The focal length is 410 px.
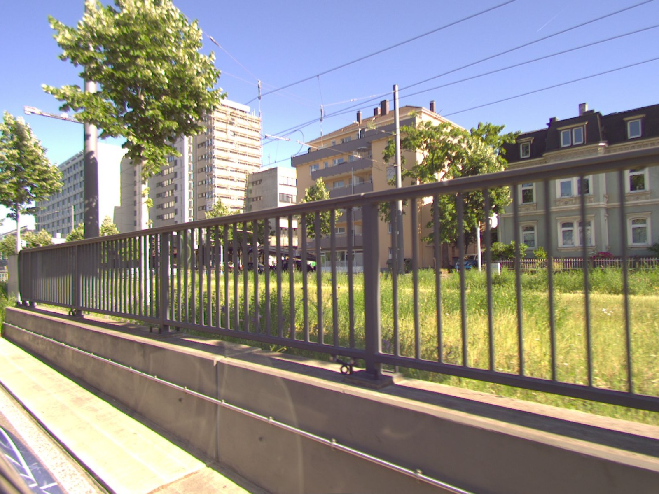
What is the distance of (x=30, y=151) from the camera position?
14.2 m

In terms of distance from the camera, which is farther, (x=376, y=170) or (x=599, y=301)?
(x=376, y=170)

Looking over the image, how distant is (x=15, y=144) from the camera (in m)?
14.0

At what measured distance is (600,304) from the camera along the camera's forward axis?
8.49 metres

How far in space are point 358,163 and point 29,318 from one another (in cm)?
4137

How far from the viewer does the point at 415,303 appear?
20.8ft

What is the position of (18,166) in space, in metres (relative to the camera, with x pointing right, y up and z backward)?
(-10.66, 2.68, -14.40)

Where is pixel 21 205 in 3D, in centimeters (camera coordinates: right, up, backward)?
(-1100, 145, -1503)

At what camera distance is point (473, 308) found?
20.4ft

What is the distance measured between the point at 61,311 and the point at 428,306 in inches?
255

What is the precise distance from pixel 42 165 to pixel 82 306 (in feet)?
33.2

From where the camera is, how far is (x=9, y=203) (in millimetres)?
14010

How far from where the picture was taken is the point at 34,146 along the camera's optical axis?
14.6 m

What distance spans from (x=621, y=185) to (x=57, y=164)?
115 feet

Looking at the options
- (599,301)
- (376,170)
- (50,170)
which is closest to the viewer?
(599,301)

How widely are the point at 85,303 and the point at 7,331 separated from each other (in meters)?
1.44

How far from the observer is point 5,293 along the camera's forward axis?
34.3 feet

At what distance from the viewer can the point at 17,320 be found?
269 inches

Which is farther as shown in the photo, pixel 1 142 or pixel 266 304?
pixel 1 142

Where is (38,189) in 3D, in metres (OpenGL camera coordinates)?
(-10.14, 1.94, -14.66)

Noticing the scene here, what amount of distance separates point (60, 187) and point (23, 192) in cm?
108

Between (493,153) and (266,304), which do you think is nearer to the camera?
(266,304)

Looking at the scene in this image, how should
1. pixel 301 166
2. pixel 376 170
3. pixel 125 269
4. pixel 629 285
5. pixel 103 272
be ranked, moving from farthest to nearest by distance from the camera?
1. pixel 301 166
2. pixel 376 170
3. pixel 629 285
4. pixel 103 272
5. pixel 125 269
